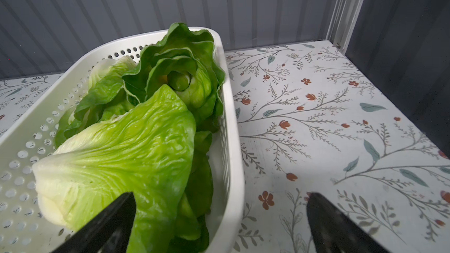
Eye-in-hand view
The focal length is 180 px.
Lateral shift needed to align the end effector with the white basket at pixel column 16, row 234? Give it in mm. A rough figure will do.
left by 201 mm
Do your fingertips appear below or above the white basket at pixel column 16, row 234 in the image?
above
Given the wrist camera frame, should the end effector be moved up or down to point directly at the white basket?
down
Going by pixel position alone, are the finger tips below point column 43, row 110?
yes
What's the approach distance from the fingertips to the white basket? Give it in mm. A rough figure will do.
35 mm
